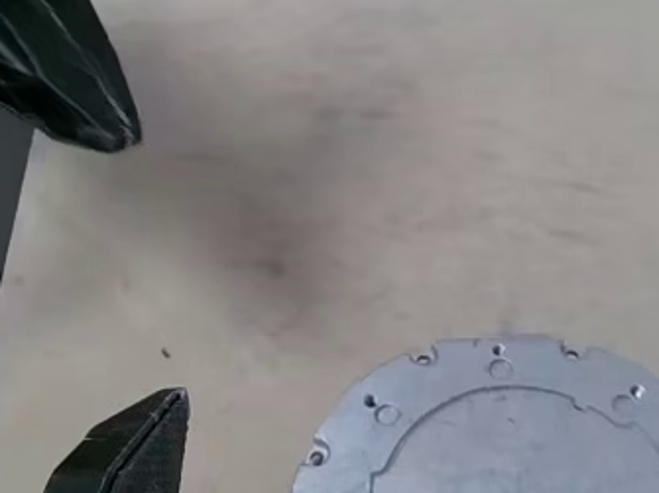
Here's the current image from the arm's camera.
Prompt: For this image, determine the depth of the spot at x=536, y=150. [centimetres] Reply in plain English.
Response: The camera is separated from the spot at x=536, y=150 by 27 cm.

Prompt: How far into the scene is the spot at x=396, y=140, counting from the camera, in centimetres? Reply in plain English.
Response: The z-distance from the camera to the spot at x=396, y=140 is 28 cm.

Prompt: what's the real distance the spot at x=536, y=150 to the spot at x=396, y=140
[centimetres] Reply in plain English.
Response: Straight-line distance, the spot at x=536, y=150 to the spot at x=396, y=140: 5 cm.

Prompt: How much distance separates the camera from the spot at x=585, y=162, in centimetres? Reply in plain English.
Response: From the lens, the spot at x=585, y=162 is about 26 cm away.

Prompt: Depth to the spot at x=419, y=30, please. [centimetres] Reply in plain English.
Response: From the look of it, the spot at x=419, y=30 is 33 cm from the camera.

